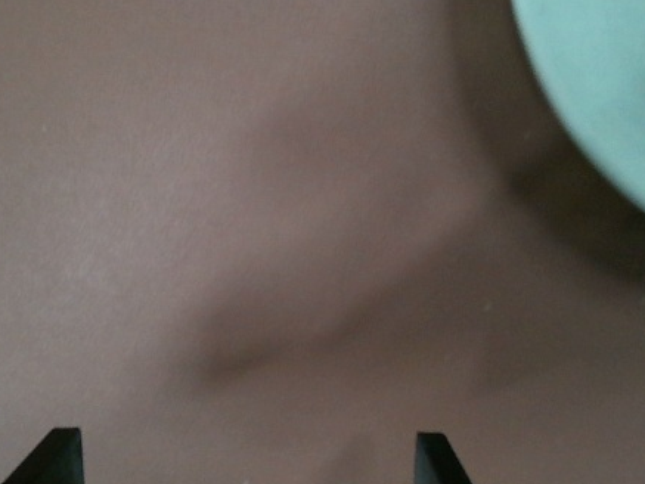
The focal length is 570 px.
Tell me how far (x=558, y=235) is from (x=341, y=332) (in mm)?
75

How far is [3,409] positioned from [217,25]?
0.494 ft

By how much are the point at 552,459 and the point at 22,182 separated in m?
0.20

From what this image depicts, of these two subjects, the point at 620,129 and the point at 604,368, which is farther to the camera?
the point at 604,368

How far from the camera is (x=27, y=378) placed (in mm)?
193

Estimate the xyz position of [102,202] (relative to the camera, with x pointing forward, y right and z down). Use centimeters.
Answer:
(18.3, -7.2, -1.3)

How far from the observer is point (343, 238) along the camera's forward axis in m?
0.18

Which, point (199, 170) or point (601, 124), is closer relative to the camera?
point (601, 124)

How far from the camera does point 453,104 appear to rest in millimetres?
176

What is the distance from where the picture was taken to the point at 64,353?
191mm

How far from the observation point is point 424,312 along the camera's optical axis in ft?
0.61

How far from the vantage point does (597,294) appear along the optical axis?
0.607ft

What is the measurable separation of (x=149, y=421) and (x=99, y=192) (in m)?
0.08

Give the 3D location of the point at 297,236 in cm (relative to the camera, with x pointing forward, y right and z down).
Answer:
(18.4, -0.8, -0.2)

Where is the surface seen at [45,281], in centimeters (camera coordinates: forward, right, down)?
(18.7, -9.4, 1.3)

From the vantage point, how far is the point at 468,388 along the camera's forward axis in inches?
7.52

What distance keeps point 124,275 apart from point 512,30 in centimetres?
14.4

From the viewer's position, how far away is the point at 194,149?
18.0cm

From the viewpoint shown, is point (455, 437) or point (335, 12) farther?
point (455, 437)

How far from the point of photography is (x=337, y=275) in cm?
18.6

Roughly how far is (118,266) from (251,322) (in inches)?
1.88
